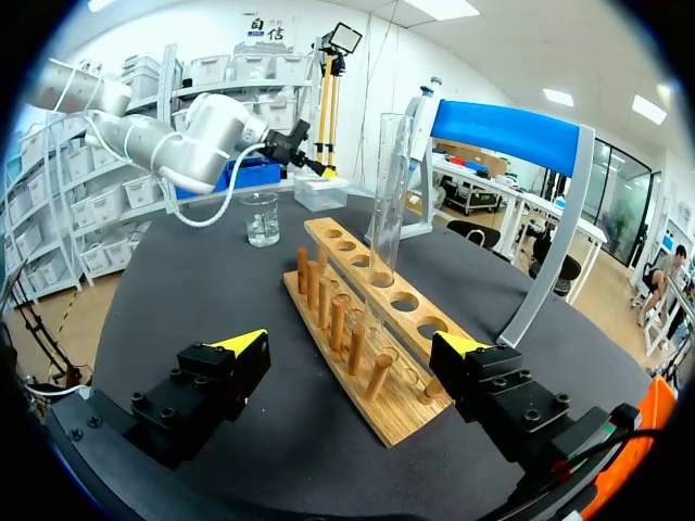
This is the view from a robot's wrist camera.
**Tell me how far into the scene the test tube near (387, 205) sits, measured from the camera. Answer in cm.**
14.9 cm.

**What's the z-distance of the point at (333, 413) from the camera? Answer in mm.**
158 mm.

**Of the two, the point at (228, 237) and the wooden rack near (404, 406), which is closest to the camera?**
The wooden rack near (404, 406).

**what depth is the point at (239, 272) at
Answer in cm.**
31.6 cm.

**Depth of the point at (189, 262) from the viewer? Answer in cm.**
32.6 cm.

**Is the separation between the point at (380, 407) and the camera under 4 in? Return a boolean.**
False

